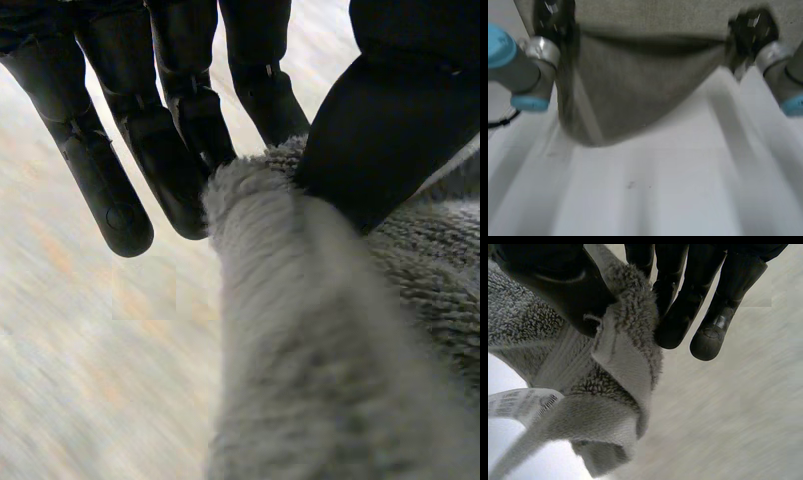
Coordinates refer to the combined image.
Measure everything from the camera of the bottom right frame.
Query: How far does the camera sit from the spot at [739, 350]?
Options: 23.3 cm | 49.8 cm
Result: 49.8 cm
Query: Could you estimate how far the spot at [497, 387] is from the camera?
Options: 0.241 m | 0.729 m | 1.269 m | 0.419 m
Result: 0.419 m
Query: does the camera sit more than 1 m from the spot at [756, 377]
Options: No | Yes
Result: No
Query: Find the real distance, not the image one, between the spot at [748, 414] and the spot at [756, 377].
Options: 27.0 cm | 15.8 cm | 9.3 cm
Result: 9.3 cm
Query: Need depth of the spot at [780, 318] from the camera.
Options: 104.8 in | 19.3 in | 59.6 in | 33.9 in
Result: 19.3 in
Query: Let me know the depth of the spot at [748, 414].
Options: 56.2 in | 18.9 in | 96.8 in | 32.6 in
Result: 18.9 in
